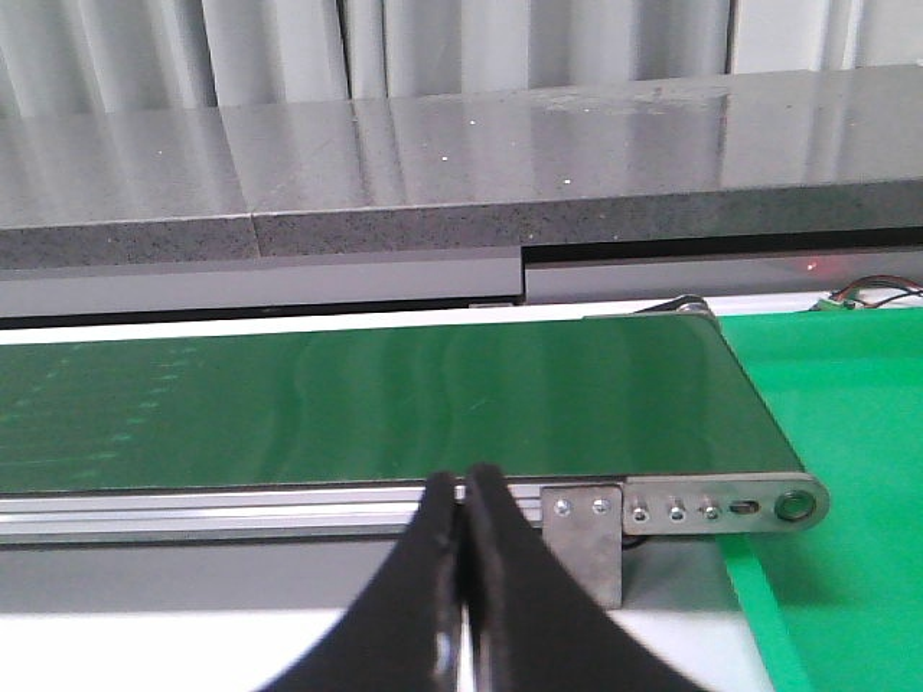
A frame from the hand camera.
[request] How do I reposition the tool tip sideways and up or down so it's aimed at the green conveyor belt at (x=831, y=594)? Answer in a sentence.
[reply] Aligning the claw with the green conveyor belt at (x=831, y=594) in the gripper's frame takes 15.9 cm right and 14.7 cm down.
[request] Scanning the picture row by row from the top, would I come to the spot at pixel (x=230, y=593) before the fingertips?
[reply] Nope.
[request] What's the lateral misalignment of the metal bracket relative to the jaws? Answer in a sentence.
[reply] To line the gripper up with the metal bracket, it needs to move 4.8 cm right.
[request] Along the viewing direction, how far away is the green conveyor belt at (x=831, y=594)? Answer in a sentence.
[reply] The estimated depth of the green conveyor belt at (x=831, y=594) from the camera is 31.3 cm.
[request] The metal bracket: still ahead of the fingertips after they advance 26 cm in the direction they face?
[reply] nope
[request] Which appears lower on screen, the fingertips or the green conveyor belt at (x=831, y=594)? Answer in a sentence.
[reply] In the image, the green conveyor belt at (x=831, y=594) appears lower than the fingertips.
